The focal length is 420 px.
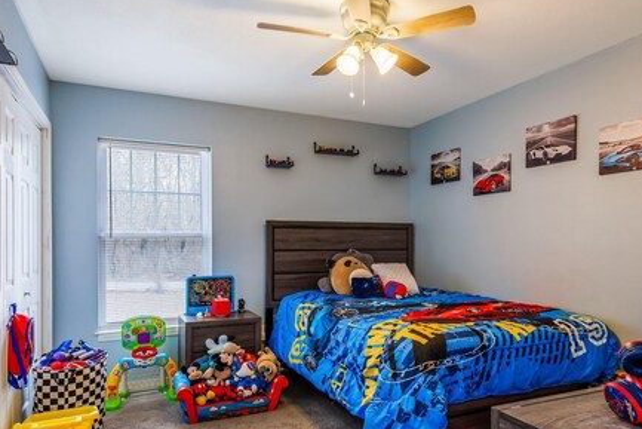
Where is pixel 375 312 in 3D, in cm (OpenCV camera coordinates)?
(38, 68, 288)

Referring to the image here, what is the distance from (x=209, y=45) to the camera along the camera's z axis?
2835 mm

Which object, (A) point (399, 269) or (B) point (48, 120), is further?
(A) point (399, 269)

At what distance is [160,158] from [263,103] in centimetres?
103

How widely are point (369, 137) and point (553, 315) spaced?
2593 millimetres

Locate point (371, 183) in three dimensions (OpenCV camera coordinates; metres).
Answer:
(0.54, -0.32, 4.58)

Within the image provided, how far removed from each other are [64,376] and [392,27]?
8.75ft

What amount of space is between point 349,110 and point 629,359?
3377mm

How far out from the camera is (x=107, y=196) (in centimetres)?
354

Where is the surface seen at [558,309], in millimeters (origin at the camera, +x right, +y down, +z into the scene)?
(1711, 690, 3008)

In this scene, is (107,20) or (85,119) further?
(85,119)

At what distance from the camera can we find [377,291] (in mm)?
3567

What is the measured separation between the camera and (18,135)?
2457mm

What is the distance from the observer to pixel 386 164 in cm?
467

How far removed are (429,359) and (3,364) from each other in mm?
2077

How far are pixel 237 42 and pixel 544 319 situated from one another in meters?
2.57

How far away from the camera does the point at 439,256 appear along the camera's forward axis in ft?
14.1

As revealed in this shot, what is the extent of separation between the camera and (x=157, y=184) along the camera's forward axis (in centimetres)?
374

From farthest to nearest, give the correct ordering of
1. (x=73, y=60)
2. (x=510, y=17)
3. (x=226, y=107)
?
(x=226, y=107)
(x=73, y=60)
(x=510, y=17)

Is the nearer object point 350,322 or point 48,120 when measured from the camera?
point 350,322

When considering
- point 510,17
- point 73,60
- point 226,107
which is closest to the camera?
point 510,17

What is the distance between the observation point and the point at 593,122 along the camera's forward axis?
2.97m

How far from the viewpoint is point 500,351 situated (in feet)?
7.22
